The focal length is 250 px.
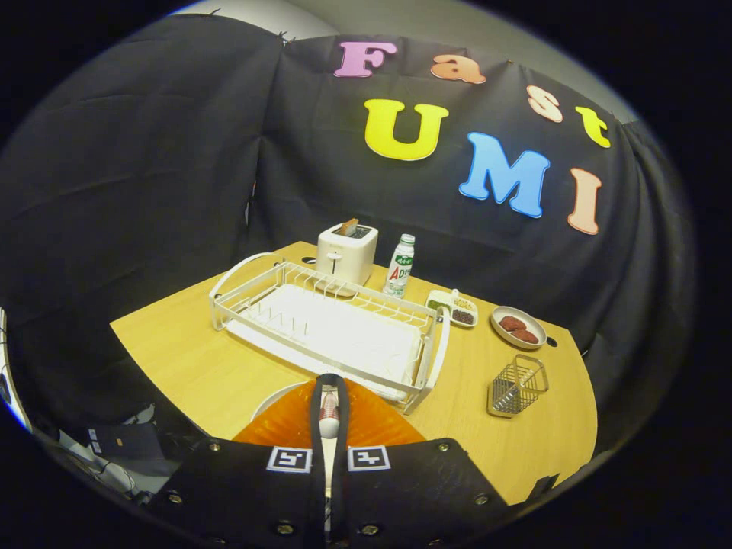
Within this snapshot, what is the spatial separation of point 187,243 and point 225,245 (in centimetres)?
18.3

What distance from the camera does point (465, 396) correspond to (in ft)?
1.198

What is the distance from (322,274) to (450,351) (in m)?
0.345

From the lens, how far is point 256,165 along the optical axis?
89.9 centimetres

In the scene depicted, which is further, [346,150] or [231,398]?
[346,150]

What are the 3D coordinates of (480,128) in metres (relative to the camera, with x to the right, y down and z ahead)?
(0.449, -0.620, 0.702)

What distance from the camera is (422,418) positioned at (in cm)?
31.3

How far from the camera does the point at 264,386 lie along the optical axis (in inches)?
12.48

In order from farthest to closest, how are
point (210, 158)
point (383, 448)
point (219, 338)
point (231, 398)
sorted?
point (210, 158) > point (219, 338) > point (231, 398) > point (383, 448)

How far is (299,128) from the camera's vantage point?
829 millimetres

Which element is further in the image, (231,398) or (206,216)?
(206,216)

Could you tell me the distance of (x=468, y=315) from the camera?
62.7 cm

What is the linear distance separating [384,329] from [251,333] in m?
0.266

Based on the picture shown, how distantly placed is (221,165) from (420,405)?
102.3 centimetres

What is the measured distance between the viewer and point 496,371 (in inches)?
17.13

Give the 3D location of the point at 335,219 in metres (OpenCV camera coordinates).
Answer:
(-0.119, -0.254, 0.970)

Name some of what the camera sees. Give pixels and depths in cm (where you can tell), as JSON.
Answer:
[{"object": "toaster", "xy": [346, 254], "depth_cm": 56.5}, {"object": "spoon", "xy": [329, 412]}]

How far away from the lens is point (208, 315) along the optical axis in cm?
44.9
